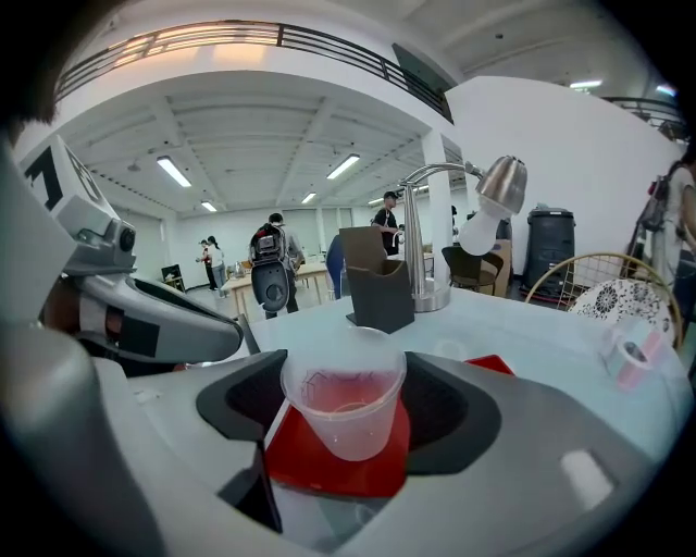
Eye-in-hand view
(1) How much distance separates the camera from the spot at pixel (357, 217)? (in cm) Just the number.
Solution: 492
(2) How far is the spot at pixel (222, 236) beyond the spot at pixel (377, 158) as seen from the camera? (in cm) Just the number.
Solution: 144
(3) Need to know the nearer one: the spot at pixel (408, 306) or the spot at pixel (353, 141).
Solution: spot at pixel (408, 306)
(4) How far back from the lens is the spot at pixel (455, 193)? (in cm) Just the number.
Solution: 384
